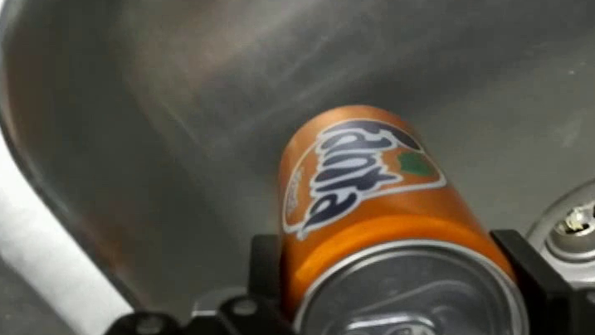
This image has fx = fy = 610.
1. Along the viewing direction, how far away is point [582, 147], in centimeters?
32.0 centimeters
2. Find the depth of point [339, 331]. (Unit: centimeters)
13.5 centimeters
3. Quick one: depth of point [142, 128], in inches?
10.1 inches
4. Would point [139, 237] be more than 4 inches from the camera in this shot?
Yep
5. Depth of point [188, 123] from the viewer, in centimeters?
28.6 centimeters
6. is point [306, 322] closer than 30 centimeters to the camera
Yep
